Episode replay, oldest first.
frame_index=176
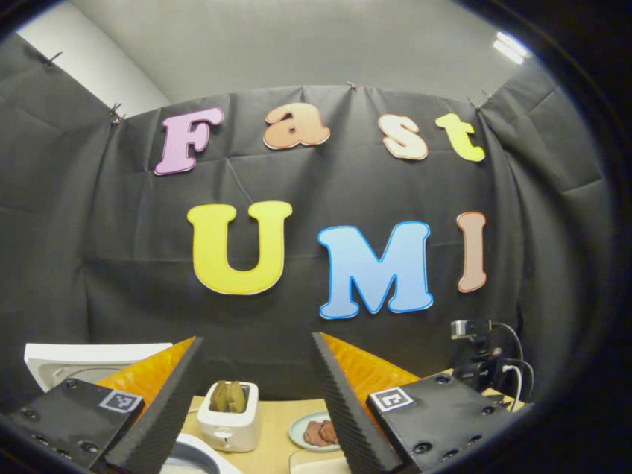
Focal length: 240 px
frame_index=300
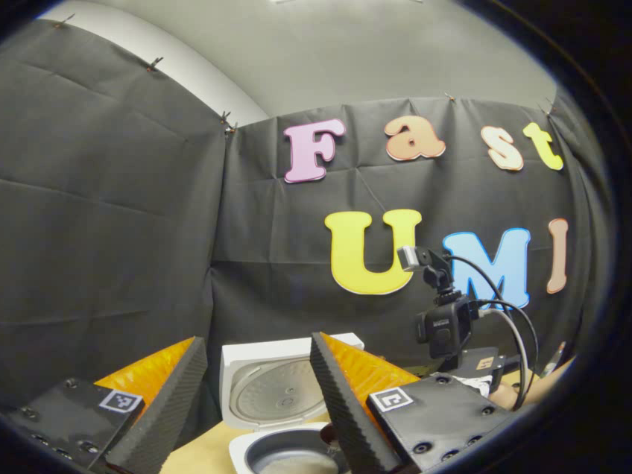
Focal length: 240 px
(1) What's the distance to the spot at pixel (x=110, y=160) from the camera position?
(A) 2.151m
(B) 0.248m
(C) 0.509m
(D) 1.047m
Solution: C
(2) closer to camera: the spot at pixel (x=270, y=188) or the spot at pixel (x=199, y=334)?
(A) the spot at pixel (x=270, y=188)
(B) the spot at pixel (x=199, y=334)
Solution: B
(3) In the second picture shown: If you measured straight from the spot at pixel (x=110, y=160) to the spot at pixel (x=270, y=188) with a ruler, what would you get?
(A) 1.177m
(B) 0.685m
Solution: B
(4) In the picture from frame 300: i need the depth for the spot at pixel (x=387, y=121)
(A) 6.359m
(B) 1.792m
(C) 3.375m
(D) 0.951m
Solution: D
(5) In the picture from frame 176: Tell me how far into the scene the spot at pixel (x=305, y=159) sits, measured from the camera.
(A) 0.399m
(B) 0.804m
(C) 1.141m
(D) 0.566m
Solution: B
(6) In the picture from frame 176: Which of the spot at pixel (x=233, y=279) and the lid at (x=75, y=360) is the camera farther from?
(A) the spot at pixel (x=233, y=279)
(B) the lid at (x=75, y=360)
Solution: A
